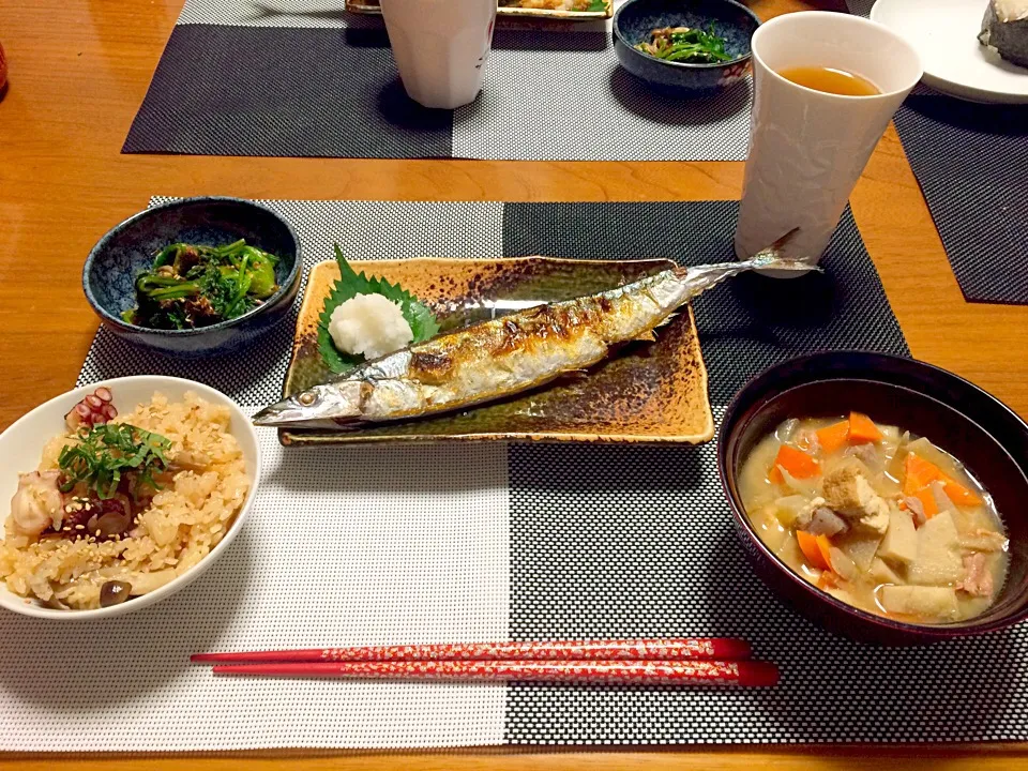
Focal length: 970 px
Check whether the distance from the camera to the black and white placemat located at (502,552) exceeds 20 inches.
Answer:
Nope.
Please tell me whether the rectangular ceramic plate located at (552,408) or the red chopsticks located at (517,663) is farther from the camera.
Answer:
rectangular ceramic plate
Quick one: depth of the small dark ceramic bowl located at (190,228)? Use inches. Digits only.
Answer:
19.4
what depth is the white plastic tumbler located at (814,126) at
Use inches. Digits only.
Answer:
17.4
Given pixel (428,159) and pixel (616,444), return the one farther from the camera.
Answer:
pixel (428,159)
Guess how far pixel (8,406) is from the lens. Use inches. Digits only.
Answer:
17.5
what is distance between pixel (970,331) and the white plastic tumbler located at (814,126)
Use inches. Digits only.
Answer:
5.4
